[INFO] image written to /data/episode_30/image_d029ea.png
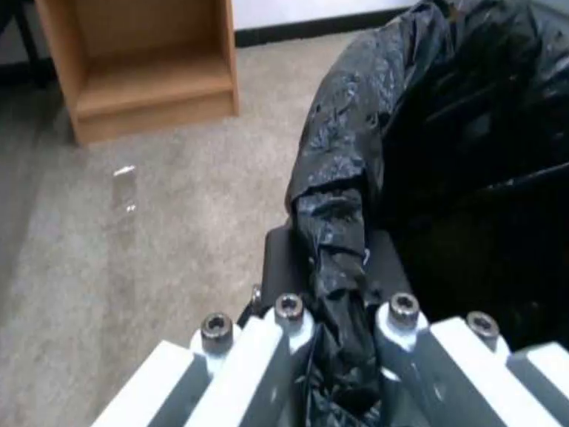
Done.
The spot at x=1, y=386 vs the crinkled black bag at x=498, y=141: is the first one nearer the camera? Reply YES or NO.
NO
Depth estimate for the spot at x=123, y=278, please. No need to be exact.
605 millimetres.
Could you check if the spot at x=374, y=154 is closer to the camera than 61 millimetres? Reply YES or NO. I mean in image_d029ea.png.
NO
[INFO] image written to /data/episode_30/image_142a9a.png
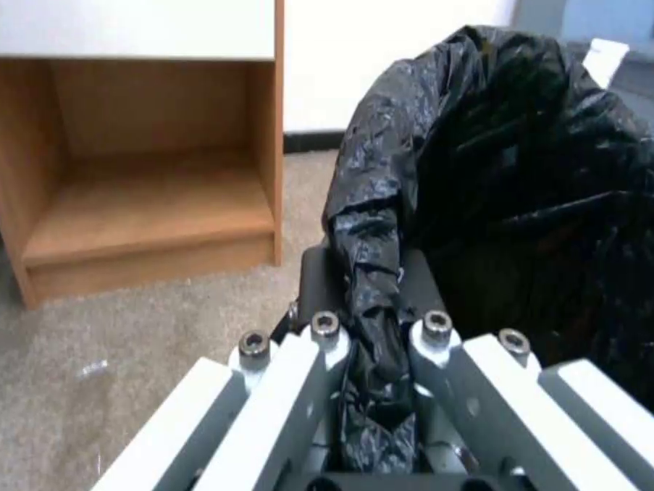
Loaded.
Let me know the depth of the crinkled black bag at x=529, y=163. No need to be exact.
Estimated at 186 millimetres.
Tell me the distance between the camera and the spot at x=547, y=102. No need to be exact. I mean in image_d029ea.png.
Approximately 173 millimetres.
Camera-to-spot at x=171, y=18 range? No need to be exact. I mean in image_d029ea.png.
Estimated at 1070 millimetres.
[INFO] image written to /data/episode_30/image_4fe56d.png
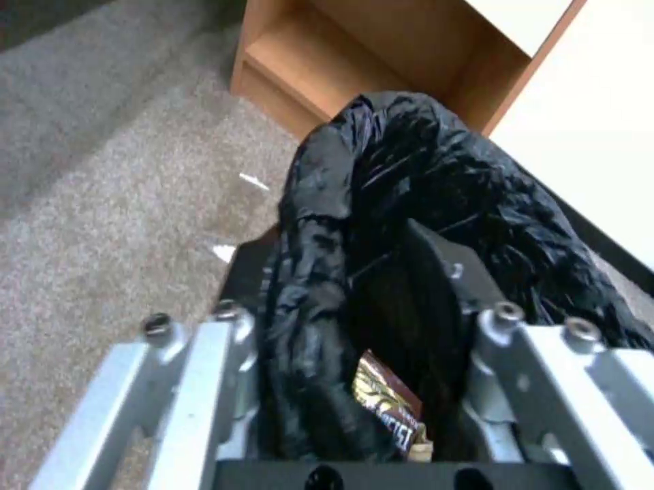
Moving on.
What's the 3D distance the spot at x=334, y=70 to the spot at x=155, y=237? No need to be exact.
408 millimetres or so.
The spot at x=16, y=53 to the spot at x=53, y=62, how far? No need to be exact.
Straight line: 35 millimetres.
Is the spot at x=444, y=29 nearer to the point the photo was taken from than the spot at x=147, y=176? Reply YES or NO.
NO
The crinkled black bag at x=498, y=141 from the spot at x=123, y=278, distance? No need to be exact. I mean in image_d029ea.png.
577 millimetres
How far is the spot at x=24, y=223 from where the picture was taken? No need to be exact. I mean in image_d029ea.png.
693 millimetres or so.
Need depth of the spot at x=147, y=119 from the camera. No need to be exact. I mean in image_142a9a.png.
745 millimetres or so.
